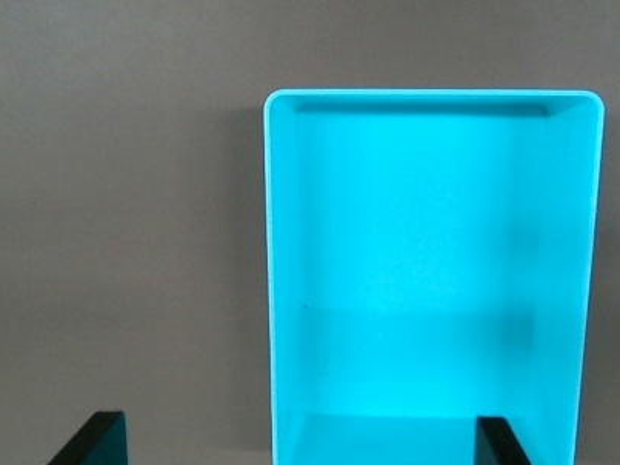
Lining my fingers up with the bin seen at (434, 242) takes a sideways move of 3.7 inches right.
